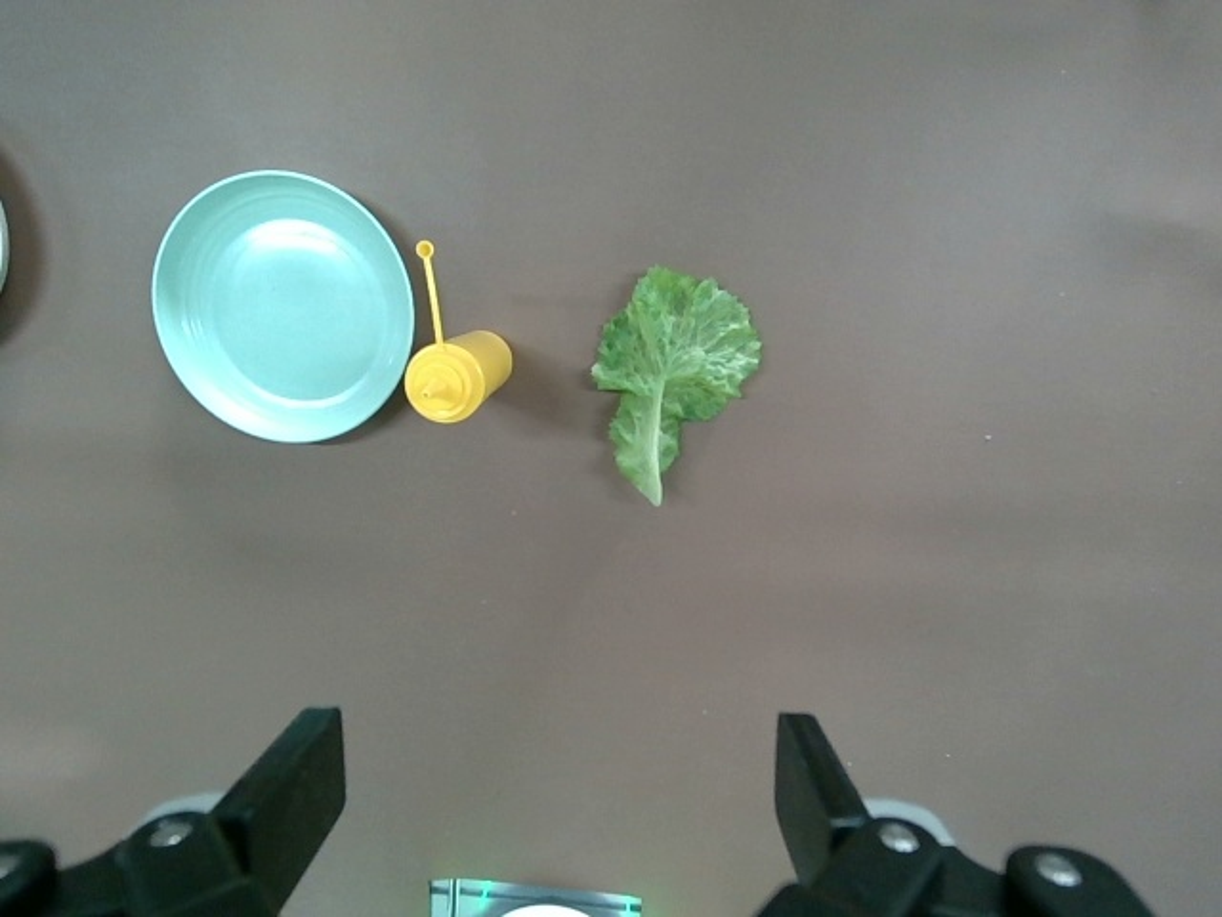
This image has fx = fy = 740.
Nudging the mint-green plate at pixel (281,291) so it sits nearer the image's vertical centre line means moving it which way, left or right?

right

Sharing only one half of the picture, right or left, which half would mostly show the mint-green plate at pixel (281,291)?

left

